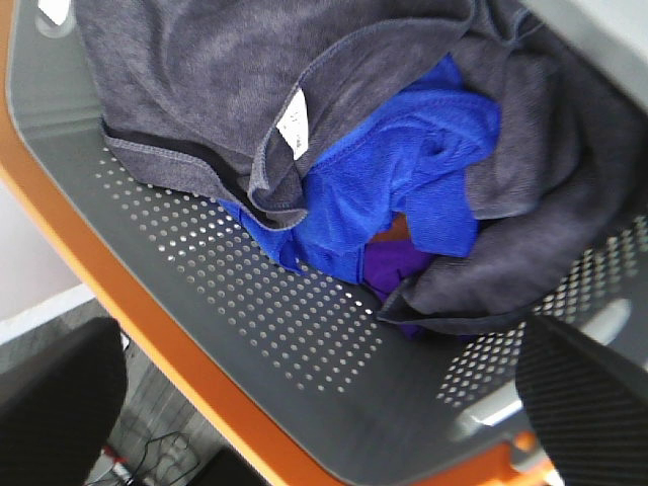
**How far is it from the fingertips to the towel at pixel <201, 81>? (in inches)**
10.2

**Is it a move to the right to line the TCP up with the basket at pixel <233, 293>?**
no

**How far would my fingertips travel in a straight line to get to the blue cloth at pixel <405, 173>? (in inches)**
8.6

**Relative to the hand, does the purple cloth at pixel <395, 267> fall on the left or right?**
right

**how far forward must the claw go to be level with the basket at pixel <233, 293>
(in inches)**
8.4

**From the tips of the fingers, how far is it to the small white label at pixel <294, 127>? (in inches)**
7.0

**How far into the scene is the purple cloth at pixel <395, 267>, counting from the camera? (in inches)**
15.2

